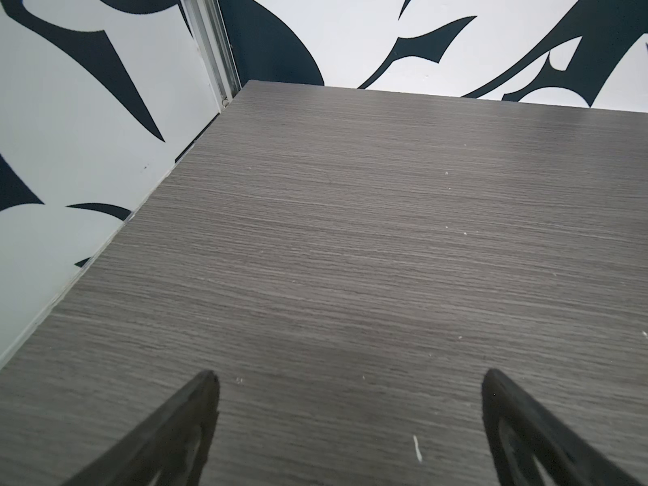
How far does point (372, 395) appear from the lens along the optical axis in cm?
15.1

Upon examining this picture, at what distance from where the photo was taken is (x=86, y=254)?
28.3cm

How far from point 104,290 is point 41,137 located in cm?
13.8

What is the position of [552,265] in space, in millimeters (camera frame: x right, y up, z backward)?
(172, -16, -193)

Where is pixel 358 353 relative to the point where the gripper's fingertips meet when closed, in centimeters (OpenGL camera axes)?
(1.6, -1.4, -7.0)

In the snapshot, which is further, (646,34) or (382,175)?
(646,34)

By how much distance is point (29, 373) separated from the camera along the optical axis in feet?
0.57

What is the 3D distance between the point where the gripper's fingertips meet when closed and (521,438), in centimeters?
5.4

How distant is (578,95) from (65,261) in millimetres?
629

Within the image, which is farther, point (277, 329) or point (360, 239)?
point (360, 239)

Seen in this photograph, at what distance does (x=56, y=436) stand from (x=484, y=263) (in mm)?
276

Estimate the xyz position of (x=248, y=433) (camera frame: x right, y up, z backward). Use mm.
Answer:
(-38, -92, -145)

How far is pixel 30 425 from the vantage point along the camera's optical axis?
0.512 ft

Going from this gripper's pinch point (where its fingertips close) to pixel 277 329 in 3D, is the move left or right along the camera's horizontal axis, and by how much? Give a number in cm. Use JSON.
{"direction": "left", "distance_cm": 3.5}

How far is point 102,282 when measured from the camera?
21.2cm

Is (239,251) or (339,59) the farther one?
(339,59)

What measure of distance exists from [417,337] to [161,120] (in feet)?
1.20

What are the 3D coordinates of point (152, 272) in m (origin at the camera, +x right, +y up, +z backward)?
(-0.129, -0.021, -0.215)

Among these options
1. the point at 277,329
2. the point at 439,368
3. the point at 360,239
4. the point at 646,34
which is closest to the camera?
the point at 439,368

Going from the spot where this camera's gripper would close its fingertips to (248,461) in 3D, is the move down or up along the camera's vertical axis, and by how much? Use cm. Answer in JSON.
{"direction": "down", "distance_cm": 5.1}

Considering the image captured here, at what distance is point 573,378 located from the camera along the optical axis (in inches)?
5.82

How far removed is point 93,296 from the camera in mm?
205

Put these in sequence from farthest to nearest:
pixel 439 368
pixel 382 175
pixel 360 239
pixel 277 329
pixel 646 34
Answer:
pixel 646 34 > pixel 382 175 > pixel 360 239 > pixel 277 329 > pixel 439 368

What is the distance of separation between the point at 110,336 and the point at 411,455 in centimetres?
19.2

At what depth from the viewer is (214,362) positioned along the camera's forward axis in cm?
16.8

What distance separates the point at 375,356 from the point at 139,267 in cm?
18.6

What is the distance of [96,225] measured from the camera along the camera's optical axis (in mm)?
288
